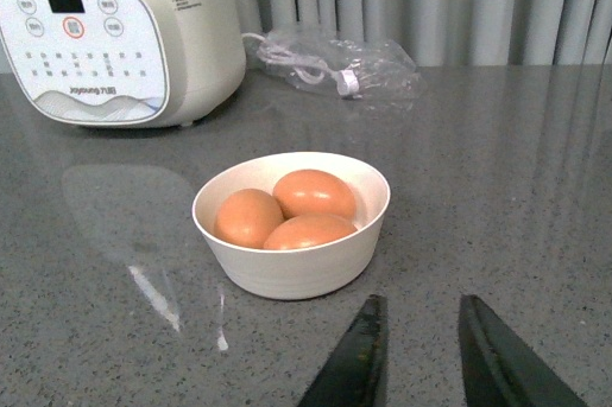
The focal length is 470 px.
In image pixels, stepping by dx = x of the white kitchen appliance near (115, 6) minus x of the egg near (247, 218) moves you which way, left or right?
left
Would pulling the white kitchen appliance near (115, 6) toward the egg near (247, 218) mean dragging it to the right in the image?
yes
